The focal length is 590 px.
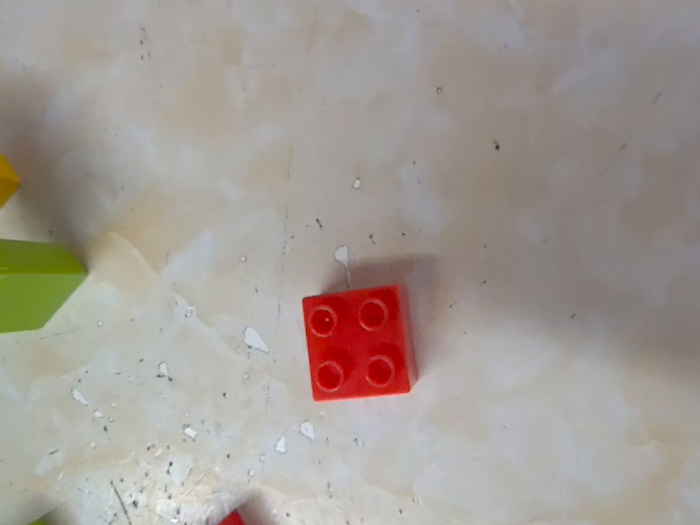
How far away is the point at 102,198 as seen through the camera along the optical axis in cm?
23.2

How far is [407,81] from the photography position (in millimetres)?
204

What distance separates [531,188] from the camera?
193 millimetres

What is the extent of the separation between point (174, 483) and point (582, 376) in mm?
150

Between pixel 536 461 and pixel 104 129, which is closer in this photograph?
pixel 536 461

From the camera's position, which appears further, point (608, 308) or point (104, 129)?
point (104, 129)

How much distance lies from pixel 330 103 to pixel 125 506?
16.2cm

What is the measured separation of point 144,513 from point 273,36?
6.83 inches

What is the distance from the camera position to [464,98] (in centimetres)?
19.9

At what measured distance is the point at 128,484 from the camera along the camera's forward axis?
225 millimetres

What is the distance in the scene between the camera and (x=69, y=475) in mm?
231

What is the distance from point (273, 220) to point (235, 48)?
6.2 cm

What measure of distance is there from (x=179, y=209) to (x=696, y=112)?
0.18 metres

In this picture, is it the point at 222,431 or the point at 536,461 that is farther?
the point at 222,431

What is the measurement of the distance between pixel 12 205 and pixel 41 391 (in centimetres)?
7.2

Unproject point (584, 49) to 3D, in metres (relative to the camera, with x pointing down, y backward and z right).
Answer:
(-0.063, -0.191, 0.075)

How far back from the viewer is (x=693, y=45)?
0.18 metres

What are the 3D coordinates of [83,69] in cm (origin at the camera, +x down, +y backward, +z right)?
(-7.1, -23.6, -10.6)

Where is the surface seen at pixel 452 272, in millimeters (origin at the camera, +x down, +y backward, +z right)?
(3, -198, 34)

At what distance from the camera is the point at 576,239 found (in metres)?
0.19

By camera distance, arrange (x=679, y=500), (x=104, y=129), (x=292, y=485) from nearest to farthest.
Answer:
(x=679, y=500)
(x=292, y=485)
(x=104, y=129)

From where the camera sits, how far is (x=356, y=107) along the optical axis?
0.21 meters

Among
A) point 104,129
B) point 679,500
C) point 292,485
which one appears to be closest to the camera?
point 679,500
